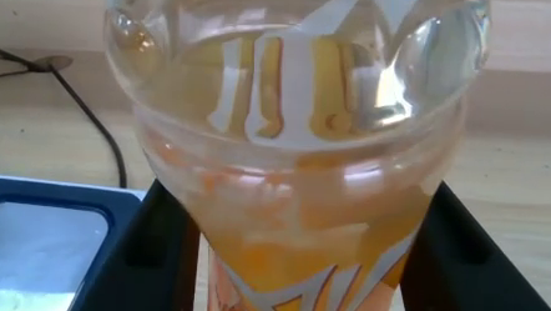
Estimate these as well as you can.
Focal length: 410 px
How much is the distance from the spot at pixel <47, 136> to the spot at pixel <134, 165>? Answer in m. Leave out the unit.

0.092

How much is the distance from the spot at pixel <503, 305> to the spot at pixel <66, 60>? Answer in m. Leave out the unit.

0.500

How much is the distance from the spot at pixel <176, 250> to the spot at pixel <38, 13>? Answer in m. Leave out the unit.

0.493

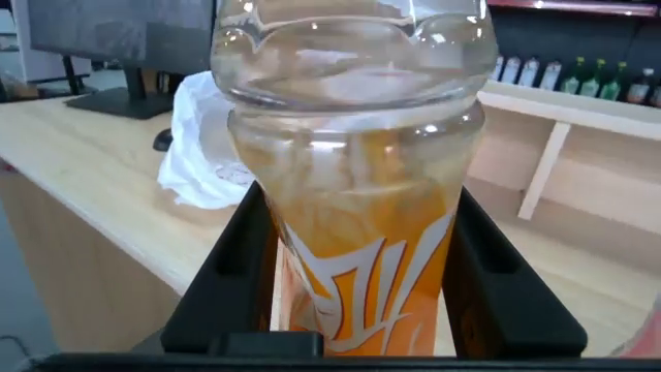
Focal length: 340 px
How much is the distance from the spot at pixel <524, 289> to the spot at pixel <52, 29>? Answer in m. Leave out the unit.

1.131

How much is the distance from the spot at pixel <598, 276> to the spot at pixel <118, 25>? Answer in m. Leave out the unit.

1.041

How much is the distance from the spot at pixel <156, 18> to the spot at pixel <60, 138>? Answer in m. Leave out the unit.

0.338

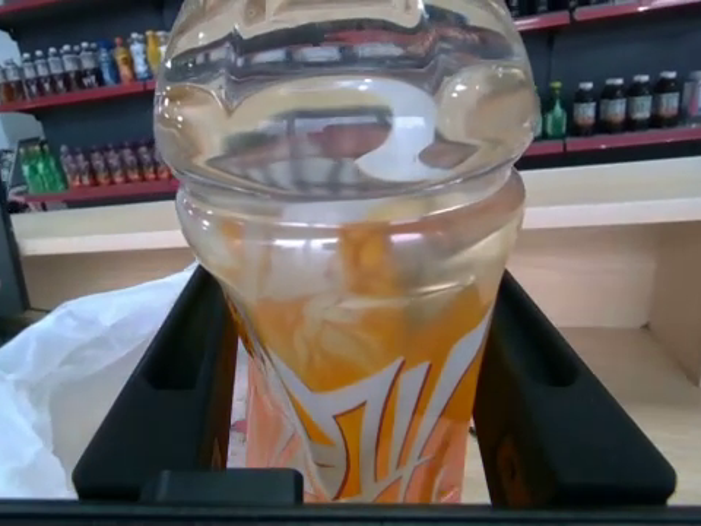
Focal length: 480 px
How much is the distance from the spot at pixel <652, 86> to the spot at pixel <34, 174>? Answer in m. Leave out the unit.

2.284

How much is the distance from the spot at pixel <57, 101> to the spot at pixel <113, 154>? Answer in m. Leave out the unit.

0.286

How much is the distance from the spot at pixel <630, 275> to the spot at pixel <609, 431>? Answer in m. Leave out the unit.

0.518

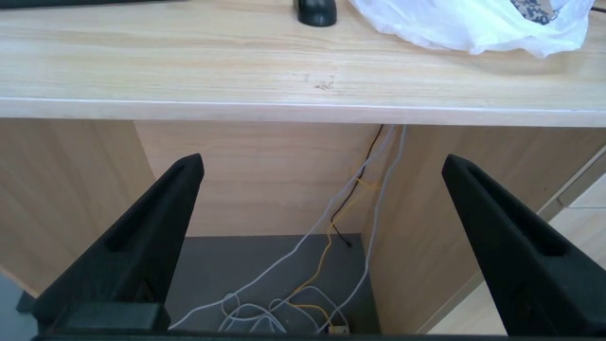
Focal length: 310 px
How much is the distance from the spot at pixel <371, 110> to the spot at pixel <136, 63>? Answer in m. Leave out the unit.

0.239

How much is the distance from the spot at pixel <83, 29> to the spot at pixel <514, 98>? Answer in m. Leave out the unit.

0.471

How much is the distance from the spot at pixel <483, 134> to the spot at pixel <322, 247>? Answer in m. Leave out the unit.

0.801

